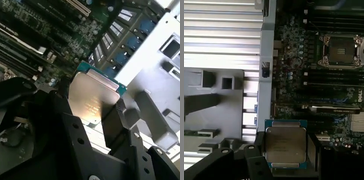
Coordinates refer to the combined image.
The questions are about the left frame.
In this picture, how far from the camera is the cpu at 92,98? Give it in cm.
around 14.6 cm

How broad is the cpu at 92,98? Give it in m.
around 0.042 m

